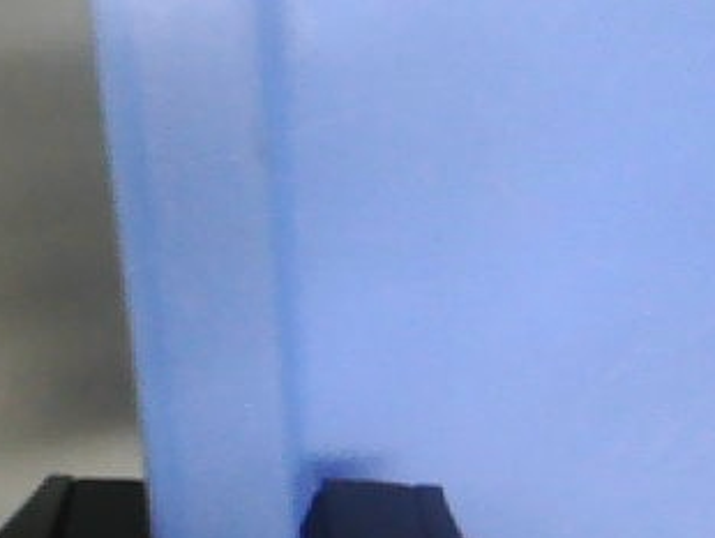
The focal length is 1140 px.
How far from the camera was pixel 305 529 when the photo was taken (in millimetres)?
107

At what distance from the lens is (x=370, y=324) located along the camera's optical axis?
0.435ft

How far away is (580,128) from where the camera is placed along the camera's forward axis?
0.131 m

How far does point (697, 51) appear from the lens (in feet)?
0.431

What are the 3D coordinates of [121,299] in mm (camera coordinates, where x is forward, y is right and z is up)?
(406, -85, -11)

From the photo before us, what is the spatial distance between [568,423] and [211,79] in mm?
71

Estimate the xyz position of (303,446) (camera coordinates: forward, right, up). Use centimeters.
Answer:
(13.3, -0.6, -2.1)

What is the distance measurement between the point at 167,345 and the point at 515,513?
62mm

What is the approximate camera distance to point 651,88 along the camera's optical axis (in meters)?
0.131

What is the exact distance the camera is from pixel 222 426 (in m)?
0.097

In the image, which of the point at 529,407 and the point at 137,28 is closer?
the point at 137,28

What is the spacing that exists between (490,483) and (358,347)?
0.95 inches

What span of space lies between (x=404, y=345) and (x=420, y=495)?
1.07 inches

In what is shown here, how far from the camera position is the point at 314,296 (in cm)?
13.1

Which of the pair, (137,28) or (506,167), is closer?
(137,28)

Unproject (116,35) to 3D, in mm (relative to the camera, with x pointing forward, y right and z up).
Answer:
(88, -19, 18)

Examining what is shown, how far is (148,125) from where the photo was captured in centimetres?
9.1

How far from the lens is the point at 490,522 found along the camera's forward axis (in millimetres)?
142

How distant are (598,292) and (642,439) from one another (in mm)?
20

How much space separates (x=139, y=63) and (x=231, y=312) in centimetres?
2.2
